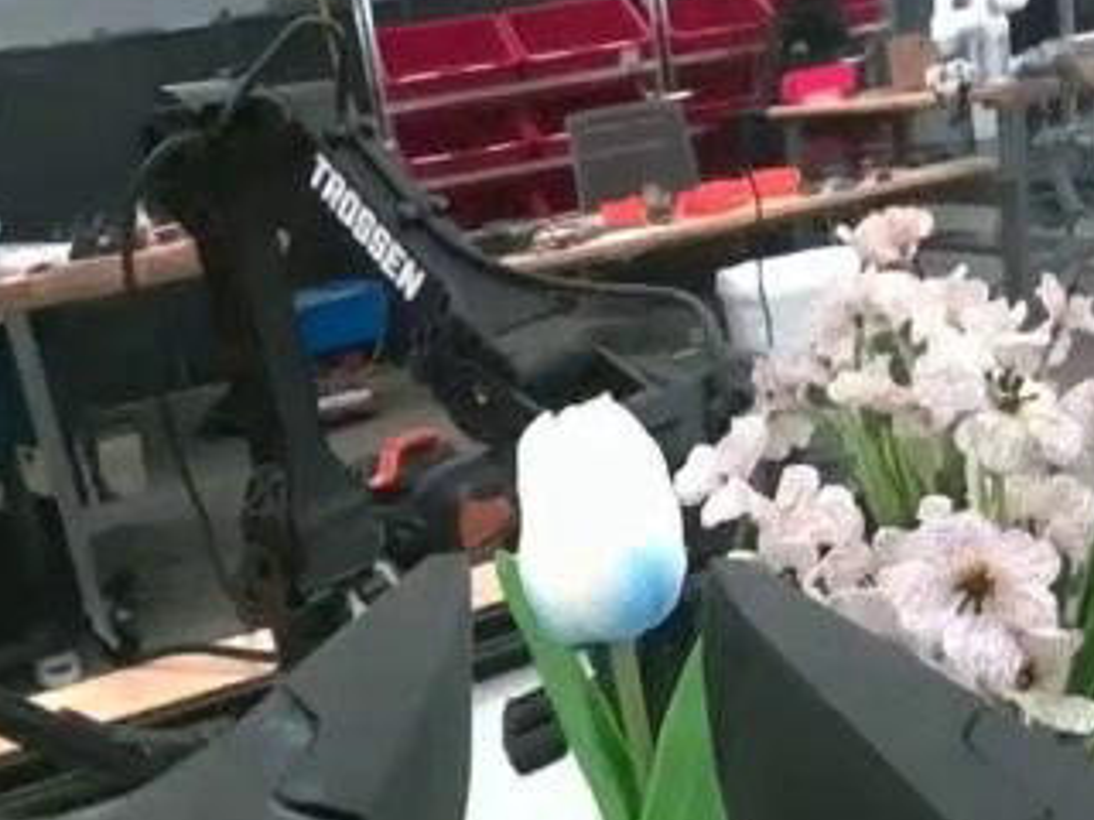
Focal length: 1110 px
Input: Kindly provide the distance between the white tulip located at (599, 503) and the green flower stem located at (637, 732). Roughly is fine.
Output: Approx. 2 in
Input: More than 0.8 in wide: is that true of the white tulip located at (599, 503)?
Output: Yes
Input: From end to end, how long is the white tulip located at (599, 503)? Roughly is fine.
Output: Approx. 2 in
